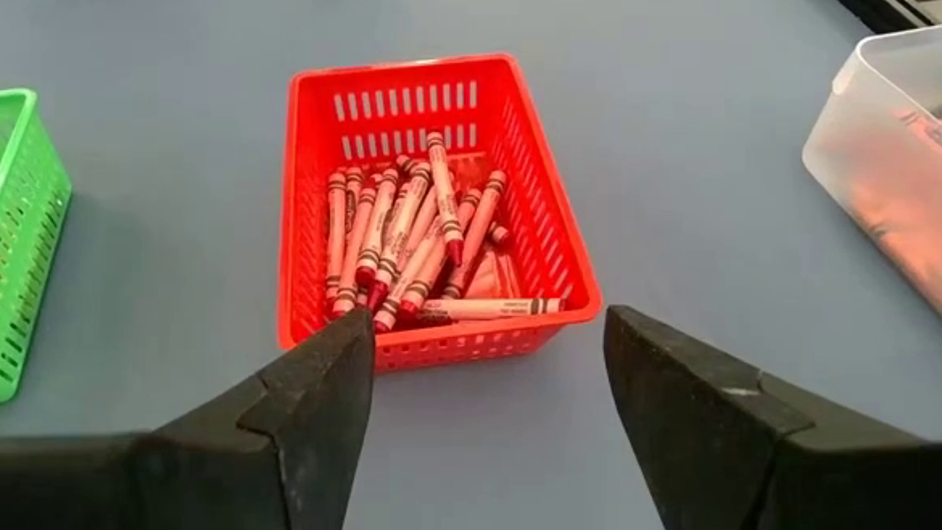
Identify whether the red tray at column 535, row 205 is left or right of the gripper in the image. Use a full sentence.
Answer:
Relative to the end effector, the red tray at column 535, row 205 falls on the right.
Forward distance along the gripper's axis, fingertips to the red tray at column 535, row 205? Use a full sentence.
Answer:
The forward distance from the fingertips along the gripper's axis to the red tray at column 535, row 205 is 12.7 cm.
